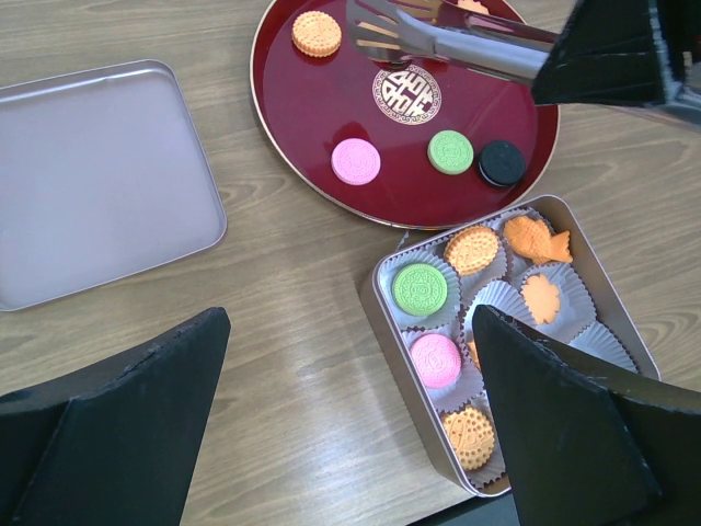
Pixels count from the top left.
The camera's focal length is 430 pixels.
Q1. which closer to fingertip, the tin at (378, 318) or the orange cookie at (315, 33)
Reply in plain English.
A1. Go with the tin.

Q2. Compute the distance between the fingertips and the plate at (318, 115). Reply in plain English.
A2. About 29.3 centimetres.

Q3. sideways move needed to align with the green cookie at (450, 151)? Reply in plain English.
A3. 9.4 centimetres to the right to line up with the green cookie at (450, 151).

Q4. Work out how far left or right the black cookie at (503, 162) is from the claw. Reply in plain English.
A4. My estimate is 14.4 centimetres to the right.

Q5. how far left or right do the fingers have to go to be in line with the pink cookie at (356, 161)
Reply in plain English.
A5. Roughly 0.5 centimetres to the right.

Q6. how far is the green cookie at (450, 151) in front of gripper along the direction its pointing
Reply in plain English.
A6. 25.7 centimetres ahead.

